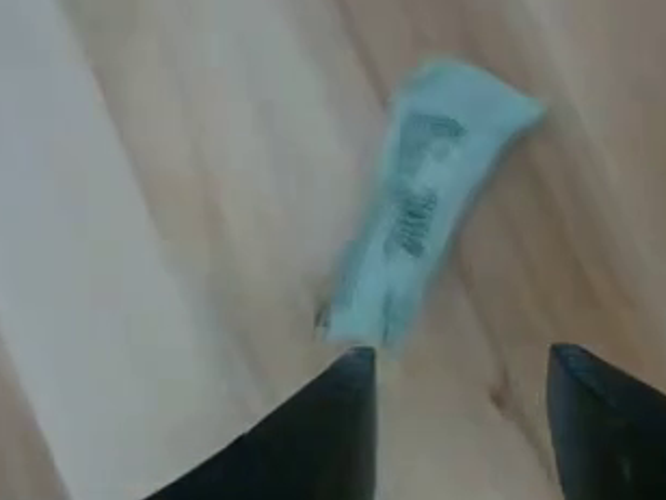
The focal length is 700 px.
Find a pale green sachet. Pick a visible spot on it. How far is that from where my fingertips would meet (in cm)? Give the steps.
Where the fingertips would meet: pixel (470, 378), depth ~ 11.0 cm
Pale green sachet: pixel (459, 115), depth ~ 13.3 cm
Forward = object depth - fingertip depth = 13.3 - 11.0 = 2.3 cm
Right of the fingertips ~ 0.0 cm
Down from the fingertips ~ -4.6 cm
Distance = sqrt(forward**2 + right**2 + down**2) = sqrt(2.3**2 + 0.0**2 + (-4.6)**2) = 5.1 cm
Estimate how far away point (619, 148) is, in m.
0.13
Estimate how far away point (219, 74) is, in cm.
14.5
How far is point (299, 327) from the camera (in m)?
0.14
